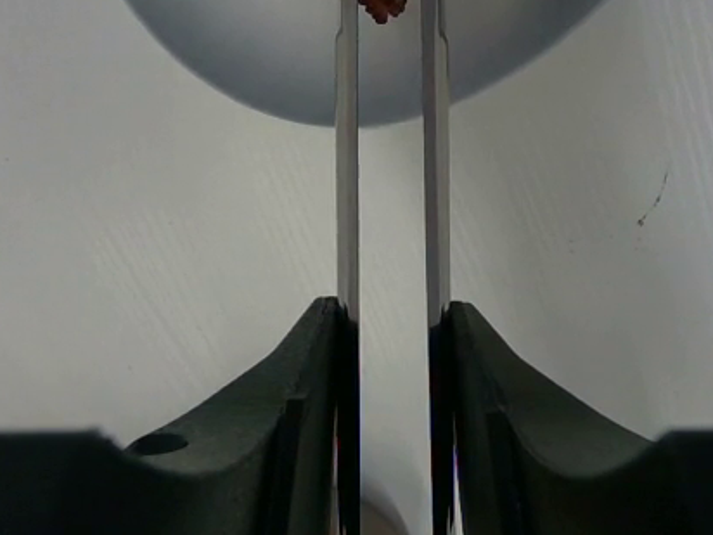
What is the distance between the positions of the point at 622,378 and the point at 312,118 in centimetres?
17.2

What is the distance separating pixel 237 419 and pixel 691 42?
0.21m

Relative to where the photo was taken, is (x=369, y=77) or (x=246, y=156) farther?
(x=246, y=156)

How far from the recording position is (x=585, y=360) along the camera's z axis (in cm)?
28.7

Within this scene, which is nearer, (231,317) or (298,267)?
(298,267)

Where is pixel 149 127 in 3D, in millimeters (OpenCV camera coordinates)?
(-85, -58, 281)

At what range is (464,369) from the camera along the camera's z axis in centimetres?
10.7

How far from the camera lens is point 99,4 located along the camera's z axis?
0.26 m

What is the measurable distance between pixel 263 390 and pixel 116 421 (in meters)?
0.30

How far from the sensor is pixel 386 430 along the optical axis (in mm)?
329

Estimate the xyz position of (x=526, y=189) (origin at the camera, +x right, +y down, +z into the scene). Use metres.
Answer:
(0.066, -0.030, 0.257)

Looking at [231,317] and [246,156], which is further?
[231,317]

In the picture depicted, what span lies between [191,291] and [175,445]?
24.9 centimetres

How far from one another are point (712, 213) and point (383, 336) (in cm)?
14.4

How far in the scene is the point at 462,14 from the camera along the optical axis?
0.22m

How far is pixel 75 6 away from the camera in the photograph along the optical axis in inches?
10.36

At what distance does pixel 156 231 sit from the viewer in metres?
0.30

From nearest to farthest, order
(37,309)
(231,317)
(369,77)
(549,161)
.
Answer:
(369,77) < (549,161) < (231,317) < (37,309)

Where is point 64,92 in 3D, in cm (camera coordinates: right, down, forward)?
(-12.0, -7.2, 28.2)

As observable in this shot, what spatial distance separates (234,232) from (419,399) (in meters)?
0.11

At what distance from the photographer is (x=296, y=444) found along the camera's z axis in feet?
0.26

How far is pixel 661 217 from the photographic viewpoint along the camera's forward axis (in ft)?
0.82

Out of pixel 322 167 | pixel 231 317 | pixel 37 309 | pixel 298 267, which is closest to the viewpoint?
pixel 322 167
